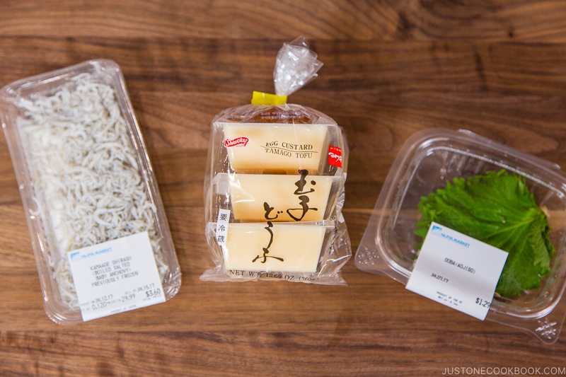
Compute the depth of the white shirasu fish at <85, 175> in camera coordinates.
362 millimeters.
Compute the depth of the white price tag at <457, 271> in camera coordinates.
363 millimeters.
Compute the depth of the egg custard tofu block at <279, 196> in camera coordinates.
331 millimeters.
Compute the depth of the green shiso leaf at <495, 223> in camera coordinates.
367 millimeters.
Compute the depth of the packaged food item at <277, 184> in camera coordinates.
329 millimeters.
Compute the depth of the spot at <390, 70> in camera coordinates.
381 millimeters.
